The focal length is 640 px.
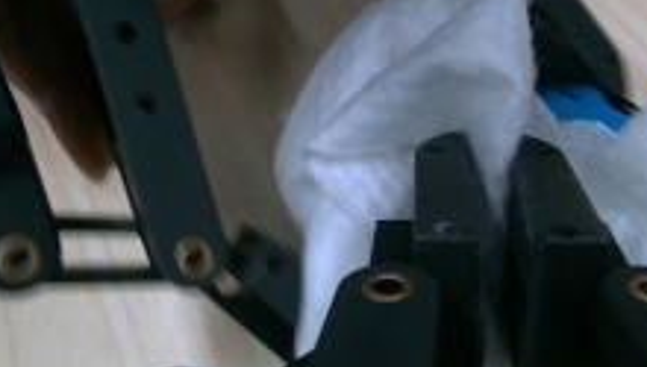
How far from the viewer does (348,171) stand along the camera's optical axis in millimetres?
88

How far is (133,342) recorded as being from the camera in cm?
14.5

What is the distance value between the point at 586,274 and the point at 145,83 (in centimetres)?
6.6

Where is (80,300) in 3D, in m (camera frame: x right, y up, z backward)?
(-0.052, -0.025, -0.151)

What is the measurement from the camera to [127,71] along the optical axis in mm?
95

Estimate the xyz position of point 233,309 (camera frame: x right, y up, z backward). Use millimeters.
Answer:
(-14, -20, -107)

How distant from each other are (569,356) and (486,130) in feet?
0.096

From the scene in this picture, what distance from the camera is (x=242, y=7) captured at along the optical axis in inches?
7.15

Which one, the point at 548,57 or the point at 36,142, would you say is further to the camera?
the point at 36,142

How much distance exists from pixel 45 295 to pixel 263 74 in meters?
0.071

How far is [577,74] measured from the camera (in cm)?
12.8

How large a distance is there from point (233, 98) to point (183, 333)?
5.9 cm

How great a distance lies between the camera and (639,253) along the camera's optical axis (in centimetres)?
7.5

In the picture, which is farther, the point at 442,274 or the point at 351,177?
the point at 351,177

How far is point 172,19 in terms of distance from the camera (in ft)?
0.580

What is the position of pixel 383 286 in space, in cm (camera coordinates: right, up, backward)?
(0.6, -1.0, -6.4)

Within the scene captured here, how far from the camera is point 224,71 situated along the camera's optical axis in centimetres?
17.2

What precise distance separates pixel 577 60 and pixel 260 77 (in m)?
0.081

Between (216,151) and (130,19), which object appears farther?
(216,151)

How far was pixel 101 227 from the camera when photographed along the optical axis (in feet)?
0.322

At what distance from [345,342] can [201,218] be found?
0.150 feet

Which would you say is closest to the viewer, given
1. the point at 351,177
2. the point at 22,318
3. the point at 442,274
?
the point at 442,274

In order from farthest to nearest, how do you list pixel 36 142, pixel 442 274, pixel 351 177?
pixel 36 142
pixel 351 177
pixel 442 274
